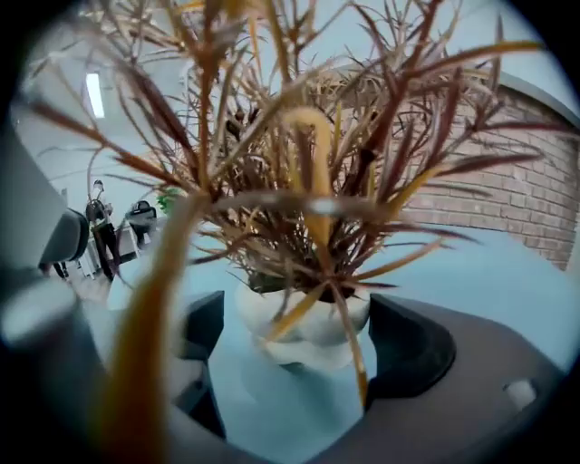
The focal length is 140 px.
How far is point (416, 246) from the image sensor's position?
9.91 inches

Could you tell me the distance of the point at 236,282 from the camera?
208mm

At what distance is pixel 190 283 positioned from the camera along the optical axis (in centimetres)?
20.4

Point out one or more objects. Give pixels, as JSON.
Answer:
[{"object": "small white pot", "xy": [304, 321]}]
